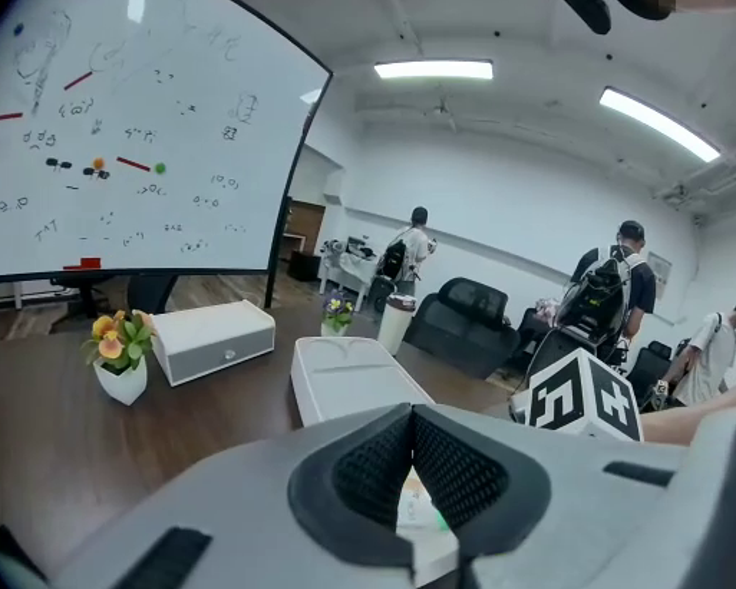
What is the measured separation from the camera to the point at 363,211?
136.29 inches

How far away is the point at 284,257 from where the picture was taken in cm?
407.1

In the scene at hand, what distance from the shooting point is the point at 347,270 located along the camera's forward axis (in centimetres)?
298.1

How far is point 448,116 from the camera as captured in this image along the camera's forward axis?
2.273m

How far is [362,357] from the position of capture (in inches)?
17.17

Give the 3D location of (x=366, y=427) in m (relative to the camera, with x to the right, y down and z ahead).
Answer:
(-0.002, 0.054, 0.080)

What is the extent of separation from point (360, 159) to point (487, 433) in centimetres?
410.4

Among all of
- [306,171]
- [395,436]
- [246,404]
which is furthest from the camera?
[306,171]

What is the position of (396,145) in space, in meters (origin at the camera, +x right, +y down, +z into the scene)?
(0.387, -2.400, 3.069)

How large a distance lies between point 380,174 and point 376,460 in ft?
12.343

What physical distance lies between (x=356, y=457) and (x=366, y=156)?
4065 mm

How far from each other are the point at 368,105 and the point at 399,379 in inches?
157.98

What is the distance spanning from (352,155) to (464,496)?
4.177 metres

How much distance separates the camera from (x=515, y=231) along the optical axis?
232.4 cm

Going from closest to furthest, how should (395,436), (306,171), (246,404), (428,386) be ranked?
(395,436), (246,404), (428,386), (306,171)

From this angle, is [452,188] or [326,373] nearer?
[326,373]

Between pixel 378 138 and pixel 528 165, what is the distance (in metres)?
2.409

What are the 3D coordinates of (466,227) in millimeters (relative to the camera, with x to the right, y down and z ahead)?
(1313, -929, 2655)

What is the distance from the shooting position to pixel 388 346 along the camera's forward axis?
0.611 m

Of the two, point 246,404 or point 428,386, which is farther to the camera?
point 428,386

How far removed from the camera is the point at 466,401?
483mm

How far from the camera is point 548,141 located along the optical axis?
182.4cm
